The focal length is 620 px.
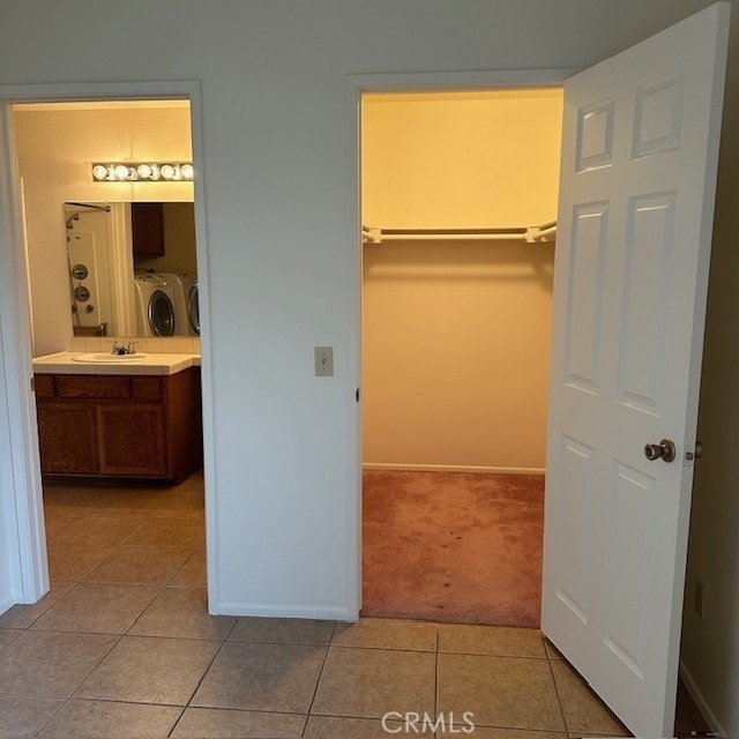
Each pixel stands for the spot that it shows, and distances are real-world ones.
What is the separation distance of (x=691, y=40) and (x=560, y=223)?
2.20 feet

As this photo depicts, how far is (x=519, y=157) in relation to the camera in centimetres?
390

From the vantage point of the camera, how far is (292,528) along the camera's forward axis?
2.43 metres

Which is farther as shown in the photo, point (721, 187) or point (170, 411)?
point (170, 411)

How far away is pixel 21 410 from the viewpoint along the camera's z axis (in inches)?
97.7

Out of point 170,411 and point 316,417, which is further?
point 170,411

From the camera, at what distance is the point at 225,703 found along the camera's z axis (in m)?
1.99

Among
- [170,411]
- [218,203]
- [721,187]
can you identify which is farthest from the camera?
[170,411]

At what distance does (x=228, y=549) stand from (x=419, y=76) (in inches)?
75.2

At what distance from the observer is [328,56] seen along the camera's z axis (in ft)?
7.09

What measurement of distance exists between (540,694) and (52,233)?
408 cm

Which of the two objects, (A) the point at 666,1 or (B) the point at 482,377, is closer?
(A) the point at 666,1

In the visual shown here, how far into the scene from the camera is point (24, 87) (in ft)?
7.43

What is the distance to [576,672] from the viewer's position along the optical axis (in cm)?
214

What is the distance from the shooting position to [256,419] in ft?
7.84

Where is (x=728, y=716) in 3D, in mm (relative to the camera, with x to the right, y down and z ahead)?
(1037, 1004, 1788)

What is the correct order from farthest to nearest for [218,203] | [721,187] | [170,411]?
[170,411], [218,203], [721,187]

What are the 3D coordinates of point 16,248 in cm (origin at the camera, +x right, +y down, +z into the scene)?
(-139, -48, 244)

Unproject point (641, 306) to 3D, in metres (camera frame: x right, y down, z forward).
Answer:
(0.77, -0.18, 1.74)

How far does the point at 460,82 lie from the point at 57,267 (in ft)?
10.9

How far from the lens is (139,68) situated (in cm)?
223

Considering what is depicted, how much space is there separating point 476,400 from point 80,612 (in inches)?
105

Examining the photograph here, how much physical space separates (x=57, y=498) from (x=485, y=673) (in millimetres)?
2903
